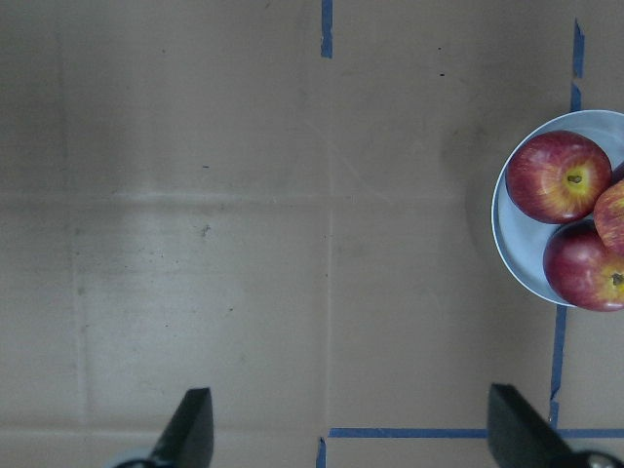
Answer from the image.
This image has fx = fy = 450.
Projected onto the approach axis, the distance from the fingertips to the plate at <511, 244> comes to 271 millimeters.
Laterally, the plate at <511, 244> lies away from the gripper tips by 174 millimeters right.
In the end effector's frame, the plate at <511, 244>'s up/down displacement from the approach line is 24 millimeters up.
